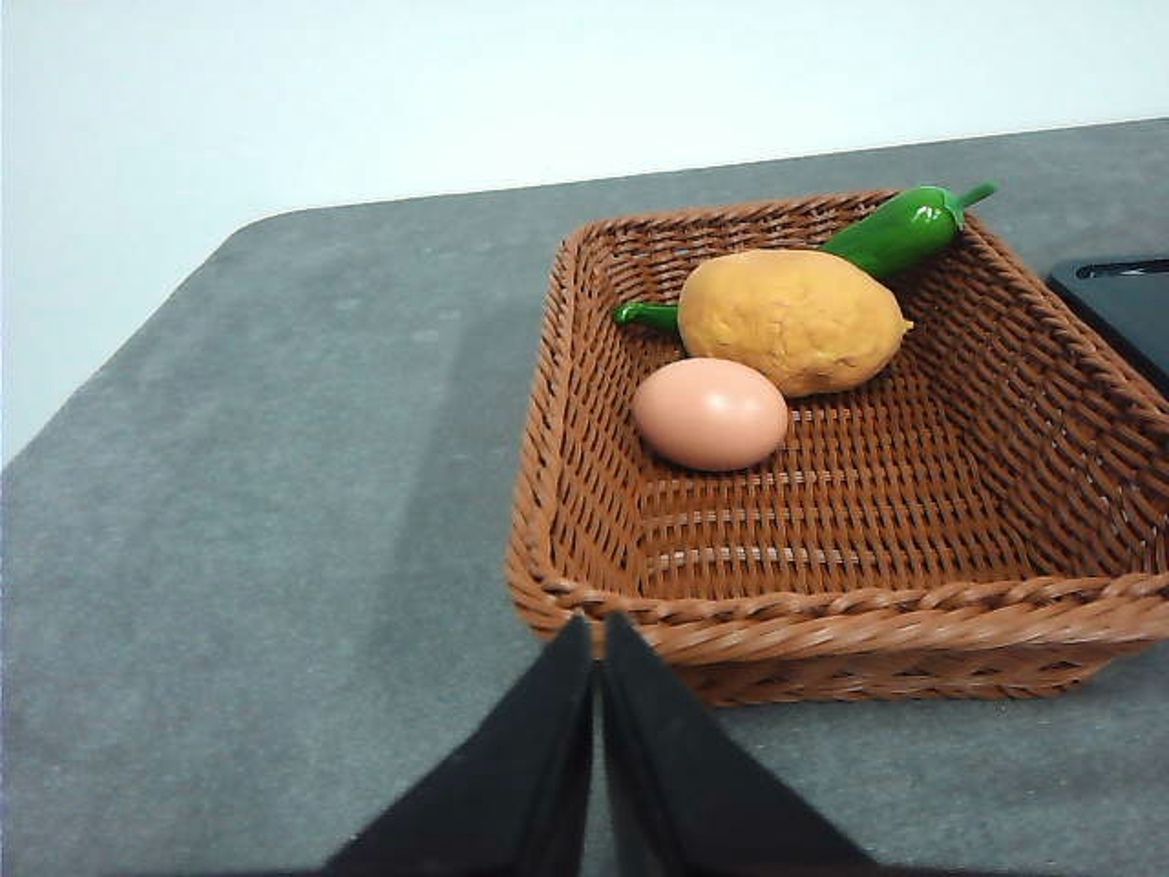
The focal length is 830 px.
Ranking the egg and the green pepper by distance from the camera, which comes out farther? Reply in plain English.
=> My answer is the green pepper.
What's the depth of the orange round fruit in this frame? Reply in plain English.
=> 32.8 centimeters from the camera.
open gripper how much for the egg? Reply in plain English.
=> 5.8 centimeters, roughly.
